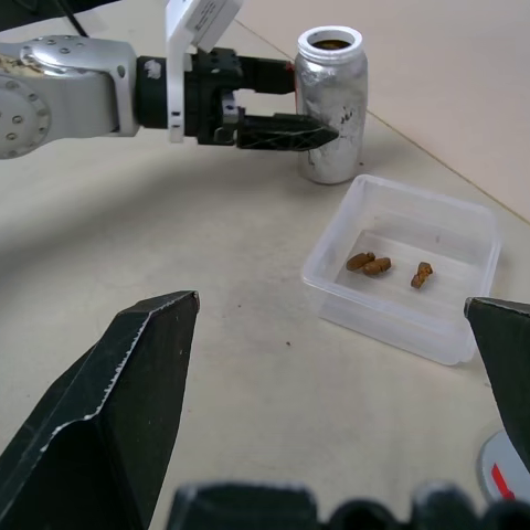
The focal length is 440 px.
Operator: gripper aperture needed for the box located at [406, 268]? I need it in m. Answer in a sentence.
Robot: Edge to edge, the box located at [406, 268] spans 0.115 m.
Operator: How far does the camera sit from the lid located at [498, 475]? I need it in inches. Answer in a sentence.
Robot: The distance between the lens and the lid located at [498, 475] is 8.6 in.
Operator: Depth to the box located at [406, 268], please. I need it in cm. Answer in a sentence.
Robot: The box located at [406, 268] has a depth from the camera of 30.7 cm.
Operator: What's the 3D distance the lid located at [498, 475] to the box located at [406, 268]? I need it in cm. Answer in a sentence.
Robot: As the crow flies, the lid located at [498, 475] to the box located at [406, 268] is 13.8 cm.
